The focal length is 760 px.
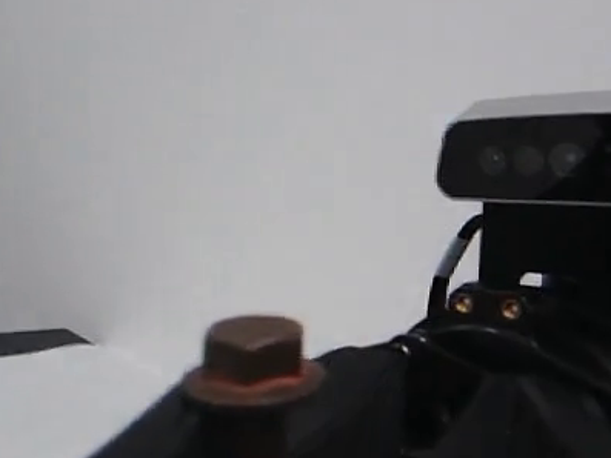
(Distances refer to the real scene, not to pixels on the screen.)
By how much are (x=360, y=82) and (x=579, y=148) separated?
55.1 centimetres

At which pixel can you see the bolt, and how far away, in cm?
(253, 417), 10.8 cm

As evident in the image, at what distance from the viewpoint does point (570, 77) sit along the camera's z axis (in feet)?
2.096

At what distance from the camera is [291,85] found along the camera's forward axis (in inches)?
29.63

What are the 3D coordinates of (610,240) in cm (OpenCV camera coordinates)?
(8.3, 0.3, 20.1)

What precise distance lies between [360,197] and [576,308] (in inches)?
21.68

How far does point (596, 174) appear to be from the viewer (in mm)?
186

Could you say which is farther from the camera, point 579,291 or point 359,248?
point 359,248

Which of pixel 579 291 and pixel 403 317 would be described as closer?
pixel 579 291

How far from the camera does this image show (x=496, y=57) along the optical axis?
0.664 metres

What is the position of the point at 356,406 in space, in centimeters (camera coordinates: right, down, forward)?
(1.0, 3.5, 15.1)

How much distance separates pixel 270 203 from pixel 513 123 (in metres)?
0.595

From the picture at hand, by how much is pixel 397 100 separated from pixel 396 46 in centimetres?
4.9

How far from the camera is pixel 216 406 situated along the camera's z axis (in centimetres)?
10.7

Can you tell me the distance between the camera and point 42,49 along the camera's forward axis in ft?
2.801

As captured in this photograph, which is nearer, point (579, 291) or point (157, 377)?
point (579, 291)

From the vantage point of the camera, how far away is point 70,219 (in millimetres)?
879

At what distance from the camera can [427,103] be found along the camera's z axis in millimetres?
701
